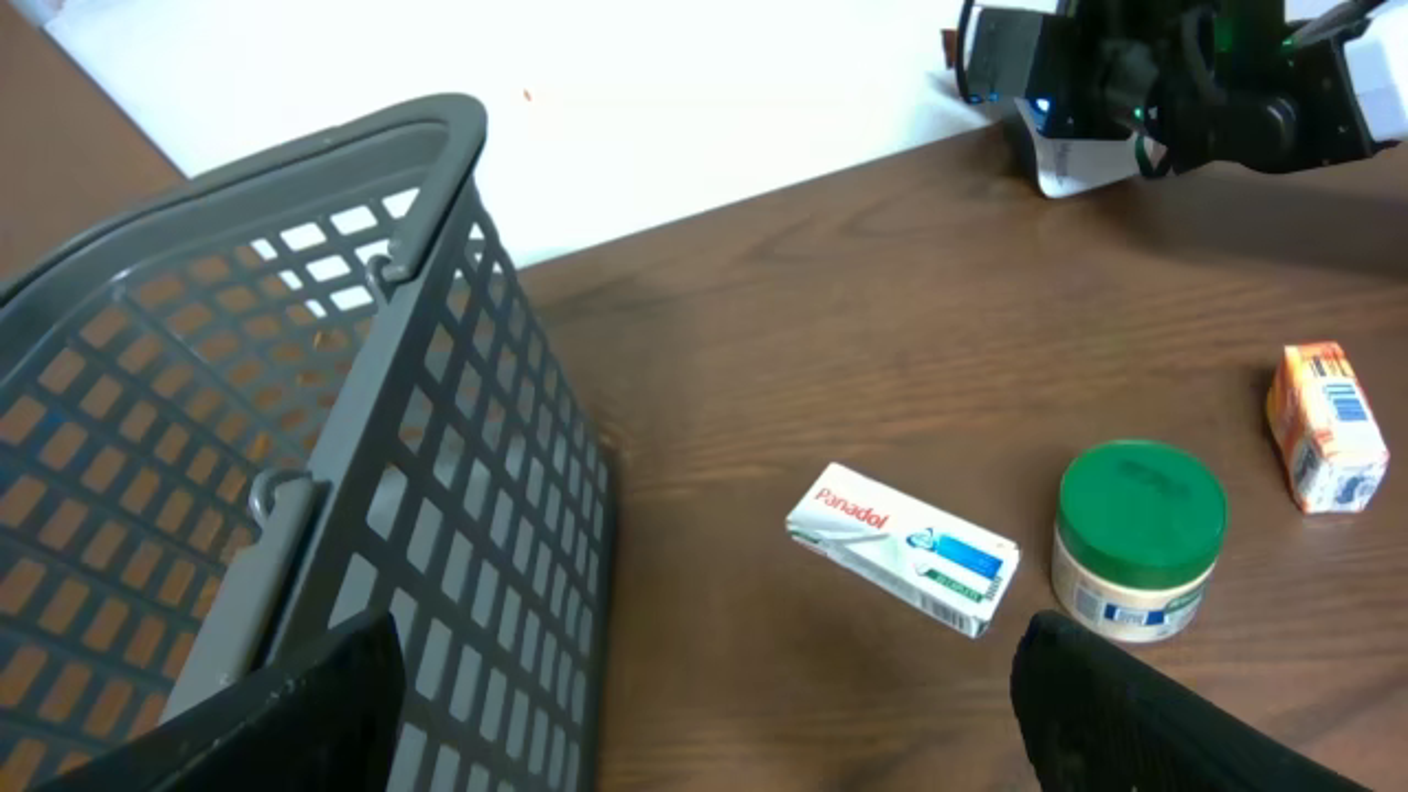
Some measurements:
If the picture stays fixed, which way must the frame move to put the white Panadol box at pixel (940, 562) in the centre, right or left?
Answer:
right
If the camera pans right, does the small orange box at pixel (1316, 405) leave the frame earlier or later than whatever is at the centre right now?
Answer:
later
